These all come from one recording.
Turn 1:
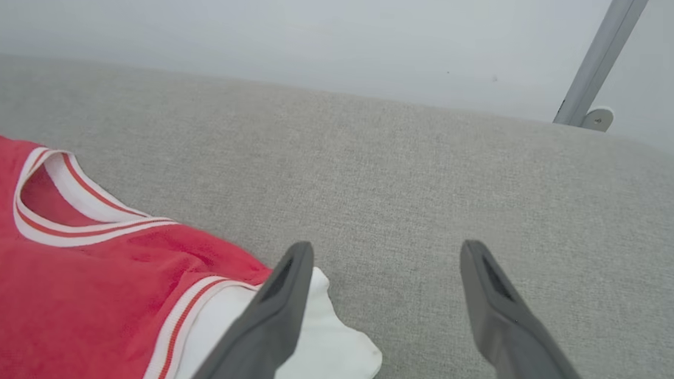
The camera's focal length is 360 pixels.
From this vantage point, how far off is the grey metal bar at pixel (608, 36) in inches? 16.4 inches
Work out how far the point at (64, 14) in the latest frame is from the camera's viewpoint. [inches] 21.5 inches
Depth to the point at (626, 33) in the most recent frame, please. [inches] 16.2 inches
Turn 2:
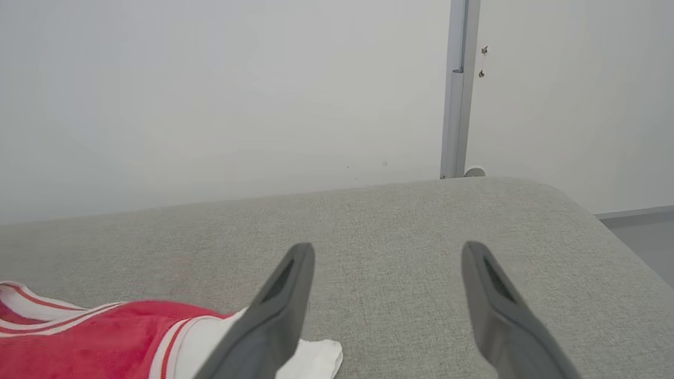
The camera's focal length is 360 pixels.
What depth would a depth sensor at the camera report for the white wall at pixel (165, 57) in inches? 20.0 inches
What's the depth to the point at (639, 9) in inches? 21.4 inches
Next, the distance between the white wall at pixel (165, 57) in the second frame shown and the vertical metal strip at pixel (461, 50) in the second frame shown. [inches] 16.6 inches
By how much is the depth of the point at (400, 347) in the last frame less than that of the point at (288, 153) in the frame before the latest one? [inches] 2.3 inches
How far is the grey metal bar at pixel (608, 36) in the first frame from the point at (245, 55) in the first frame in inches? 19.0 inches
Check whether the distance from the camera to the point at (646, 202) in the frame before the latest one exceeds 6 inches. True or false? true
